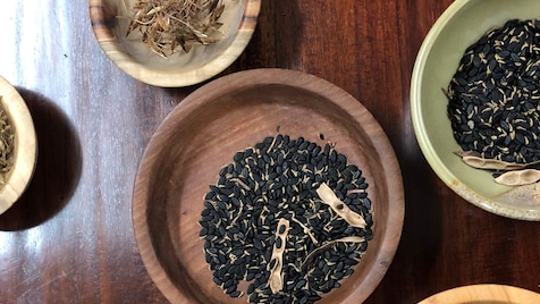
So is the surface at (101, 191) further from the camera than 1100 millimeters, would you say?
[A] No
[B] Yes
A
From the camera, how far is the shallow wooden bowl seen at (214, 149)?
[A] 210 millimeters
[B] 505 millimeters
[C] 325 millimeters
B
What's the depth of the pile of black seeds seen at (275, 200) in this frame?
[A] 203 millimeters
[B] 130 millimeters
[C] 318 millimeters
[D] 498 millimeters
D
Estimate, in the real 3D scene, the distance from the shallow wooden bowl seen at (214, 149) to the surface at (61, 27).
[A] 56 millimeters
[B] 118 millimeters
B
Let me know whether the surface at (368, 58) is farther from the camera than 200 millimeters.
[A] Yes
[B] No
A
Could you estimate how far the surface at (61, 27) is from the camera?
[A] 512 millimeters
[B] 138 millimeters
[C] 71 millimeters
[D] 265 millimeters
A
